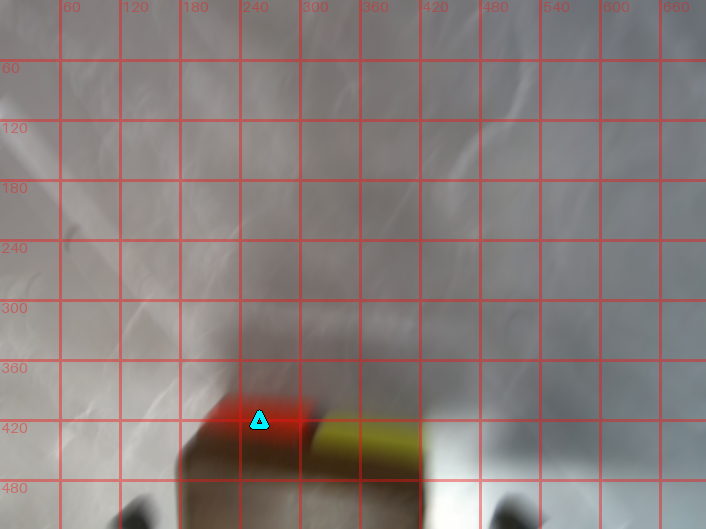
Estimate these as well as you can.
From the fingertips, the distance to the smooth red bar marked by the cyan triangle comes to 3.0 centimeters.
